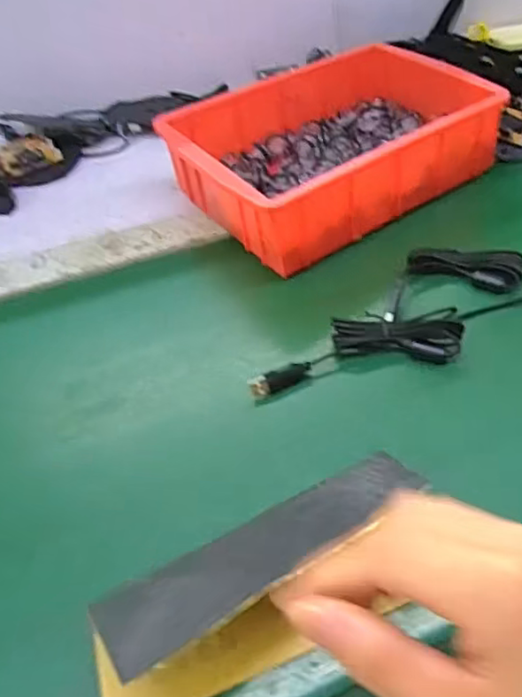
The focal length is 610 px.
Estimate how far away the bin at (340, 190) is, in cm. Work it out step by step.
Edges: (207, 216), (503, 88)
Actual span ≈ 32.0 cm
Apparent span = √((503 − 207)² + (216 − 88)²) = 322 px
Depth = focal length × actual span / apparent span = 610 × 32.0 / 322 = 60.6 cm
